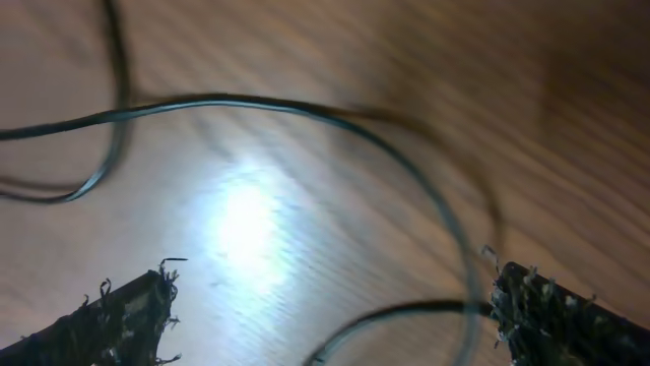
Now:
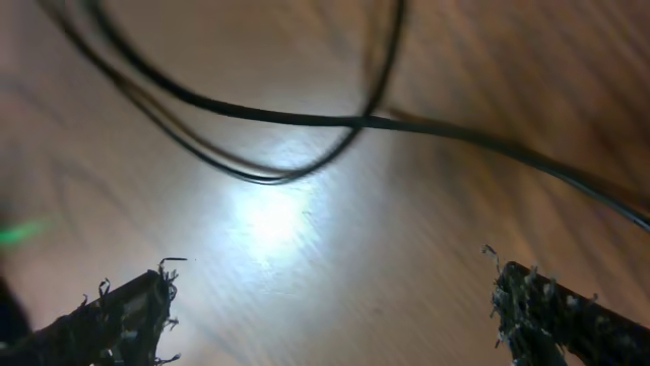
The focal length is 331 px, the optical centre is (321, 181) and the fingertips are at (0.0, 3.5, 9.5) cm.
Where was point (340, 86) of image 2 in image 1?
[92, 89]
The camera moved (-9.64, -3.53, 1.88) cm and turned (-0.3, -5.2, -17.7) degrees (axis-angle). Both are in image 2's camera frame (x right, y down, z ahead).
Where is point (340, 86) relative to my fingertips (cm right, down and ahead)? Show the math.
Same point in image 1: (92, 89)
Lens distortion: small
Without the rotation = (92, 89) rotated by (0.3, 5.2, 17.7) degrees = (169, 34)
Parallax in x = 169 - 340 = -171 px
Pixels from centre = 169 - 321 = -152 px
Depth = (focal length · move right - pixels from centre · move ahead) / parallax = (331 · (-9.64) - (-152) · 1.88) / (-171) = (-3190.84 - (-285.76)) / (-171) = -2905.08 / (-171) = 17.0 cm
Right of the camera = (x - centre x) · depth / focal length = (340 - 321) · 17.0 / 331 = 1.0 cm
Down from the camera = (y - centre y) · depth / focal length = (86 - 181) · 17.0 / 331 = -4.9 cm
Offset = (right, down, depth) - fingertips = (1.0, -4.9, 17.0) - (0.0, 3.5, 9.5) = (1.0, -8.4, 7.5) cm
Between the fingers? no
